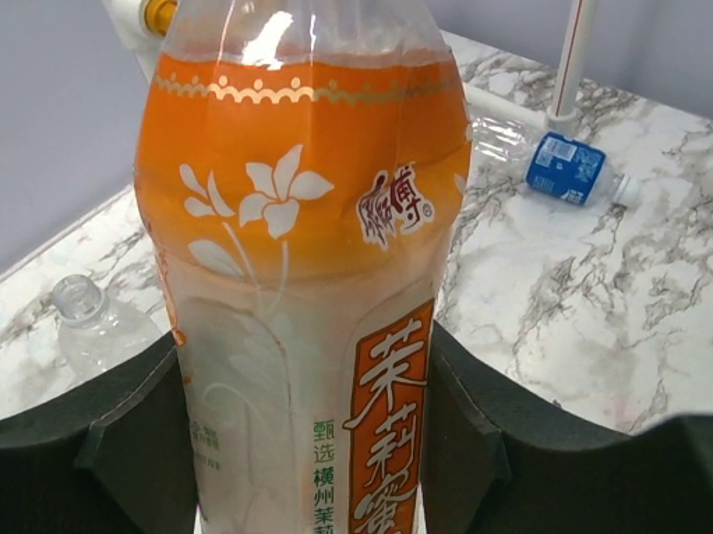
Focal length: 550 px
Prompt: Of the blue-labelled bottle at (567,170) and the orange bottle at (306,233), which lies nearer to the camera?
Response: The orange bottle

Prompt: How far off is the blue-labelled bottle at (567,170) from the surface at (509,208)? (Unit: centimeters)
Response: ~7.4 cm

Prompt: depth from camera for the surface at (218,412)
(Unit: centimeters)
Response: ~10.2 cm

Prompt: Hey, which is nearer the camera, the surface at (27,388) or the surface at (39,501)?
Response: The surface at (39,501)

